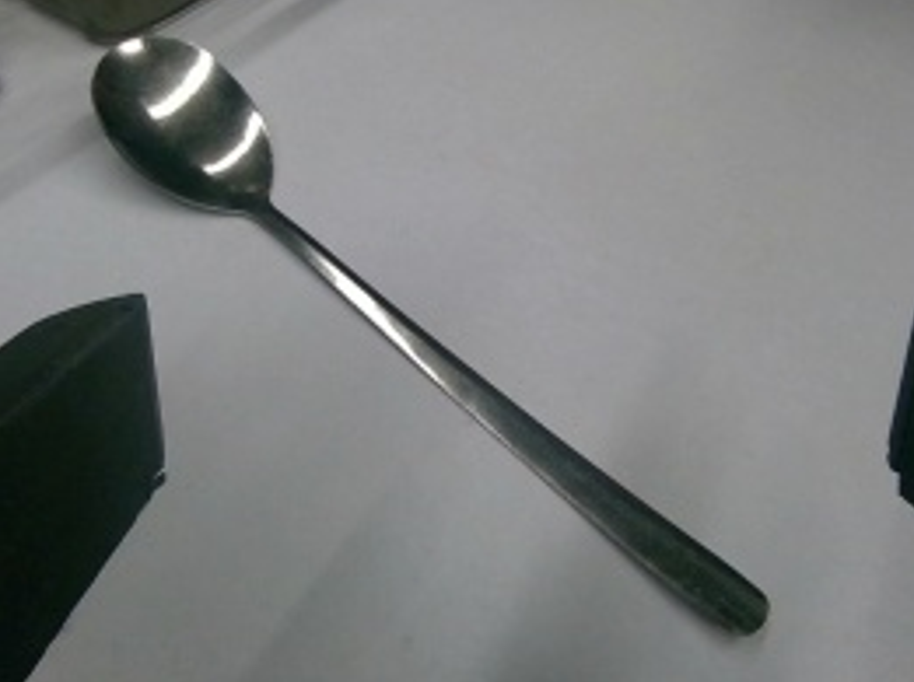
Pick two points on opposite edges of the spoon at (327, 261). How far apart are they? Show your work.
True size ≈ 17.0 cm
Endpoints: (111, 49), (663, 590)
Size in pixels = √((663 - 111)² + (590 - 49)²) = 773 px
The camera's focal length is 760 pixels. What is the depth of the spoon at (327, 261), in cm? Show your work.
Distance from the camera = focal length × true size / size in pixels = 760 × 17.0 / 773 = 16.7 cm
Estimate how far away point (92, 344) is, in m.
0.072
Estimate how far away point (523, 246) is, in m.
0.185
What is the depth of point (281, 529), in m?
0.136
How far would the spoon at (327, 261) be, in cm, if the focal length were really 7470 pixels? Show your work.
Distance from the camera = focal length × true size / size in pixels = 7470 × 17.0 / 773 = 164.3 cm
